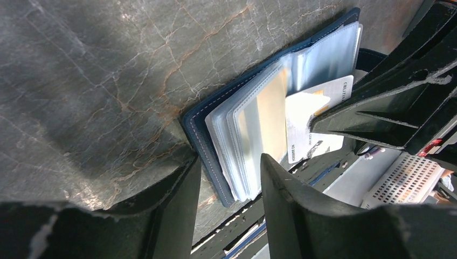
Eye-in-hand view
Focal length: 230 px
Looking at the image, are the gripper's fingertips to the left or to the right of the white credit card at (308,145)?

left

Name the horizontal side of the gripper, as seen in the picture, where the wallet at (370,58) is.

right

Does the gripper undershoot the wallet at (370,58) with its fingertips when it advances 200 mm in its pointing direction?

no

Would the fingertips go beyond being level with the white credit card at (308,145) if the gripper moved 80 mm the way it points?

yes

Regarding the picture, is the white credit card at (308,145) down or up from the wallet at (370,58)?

down

